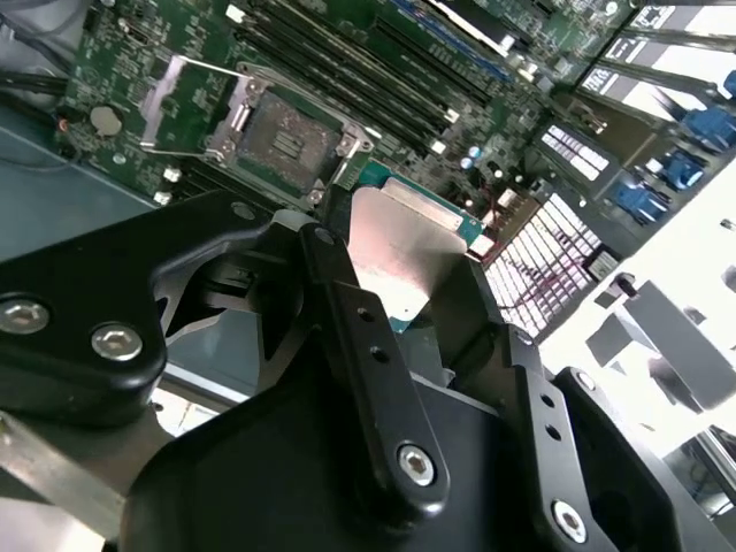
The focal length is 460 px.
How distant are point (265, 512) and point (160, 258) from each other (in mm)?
47

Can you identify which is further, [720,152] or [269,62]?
[269,62]

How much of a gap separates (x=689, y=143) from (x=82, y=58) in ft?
1.159

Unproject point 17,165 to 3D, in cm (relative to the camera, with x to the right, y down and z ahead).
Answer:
(-22.4, -7.0, 29.0)

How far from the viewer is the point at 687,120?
0.665 feet

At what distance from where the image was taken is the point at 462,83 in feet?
0.972

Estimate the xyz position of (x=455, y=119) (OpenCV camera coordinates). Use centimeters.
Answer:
(5.7, -9.9, 29.1)

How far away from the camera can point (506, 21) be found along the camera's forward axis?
27.9cm

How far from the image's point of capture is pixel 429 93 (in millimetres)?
300

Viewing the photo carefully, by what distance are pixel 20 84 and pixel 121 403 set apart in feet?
1.161

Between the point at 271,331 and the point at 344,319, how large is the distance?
1.25 inches

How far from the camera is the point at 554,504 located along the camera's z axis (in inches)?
2.67

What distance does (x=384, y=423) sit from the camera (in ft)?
0.213

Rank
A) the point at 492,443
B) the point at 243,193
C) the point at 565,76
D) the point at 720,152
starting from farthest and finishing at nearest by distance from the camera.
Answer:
the point at 243,193 > the point at 565,76 > the point at 720,152 > the point at 492,443

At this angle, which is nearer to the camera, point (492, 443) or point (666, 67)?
point (492, 443)

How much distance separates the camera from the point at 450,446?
77 mm

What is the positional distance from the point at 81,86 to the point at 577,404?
1.137 feet

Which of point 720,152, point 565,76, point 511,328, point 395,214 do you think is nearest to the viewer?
point 511,328

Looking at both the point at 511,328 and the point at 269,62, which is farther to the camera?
the point at 269,62

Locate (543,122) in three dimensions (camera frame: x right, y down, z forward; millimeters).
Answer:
(121, -104, 311)

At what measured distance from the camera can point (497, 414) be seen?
0.092 m

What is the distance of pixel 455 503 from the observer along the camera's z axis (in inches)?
2.65

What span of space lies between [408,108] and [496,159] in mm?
73
